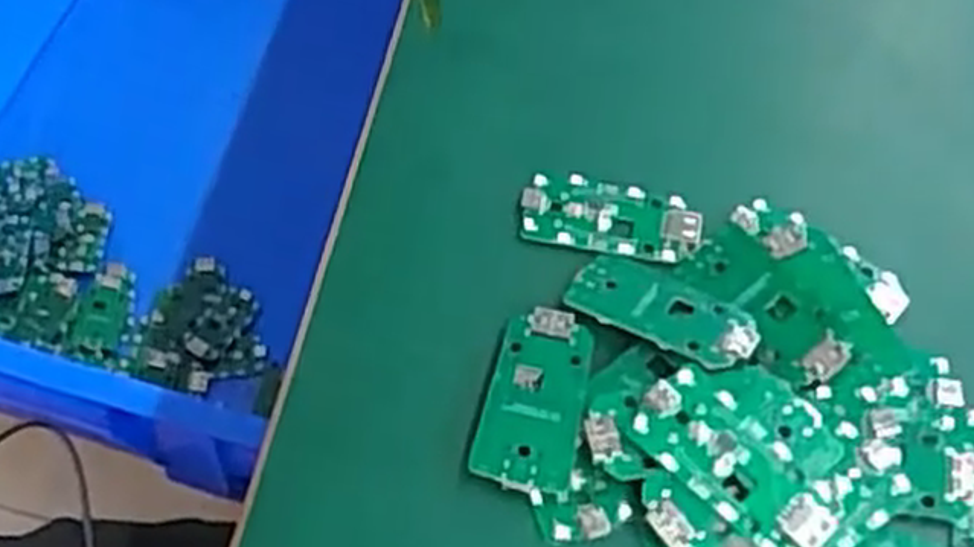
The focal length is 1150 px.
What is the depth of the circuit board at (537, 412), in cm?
38.3
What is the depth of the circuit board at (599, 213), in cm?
42.3
